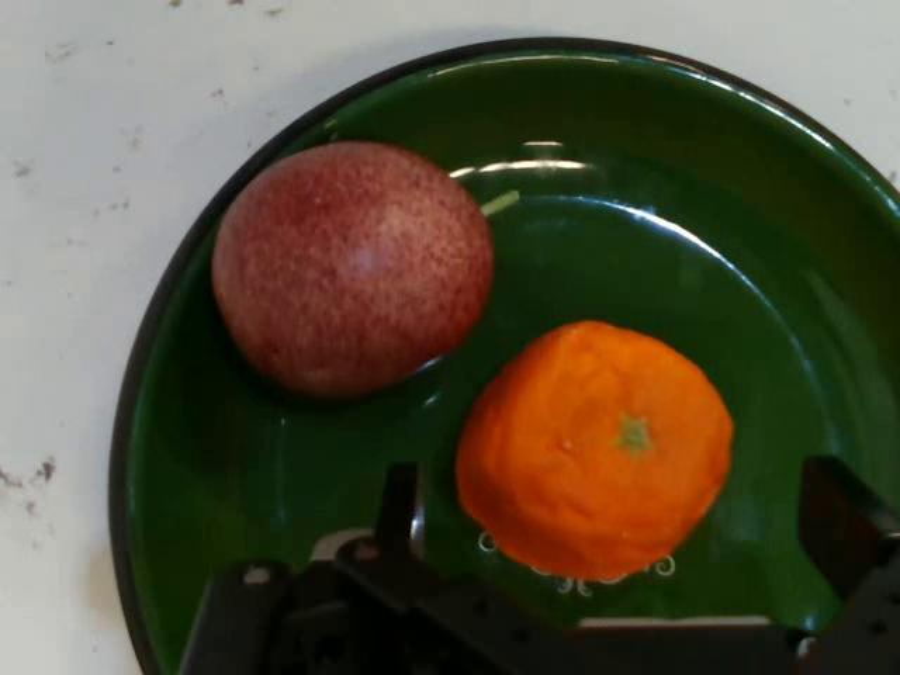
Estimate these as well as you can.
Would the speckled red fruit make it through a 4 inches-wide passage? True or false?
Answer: True
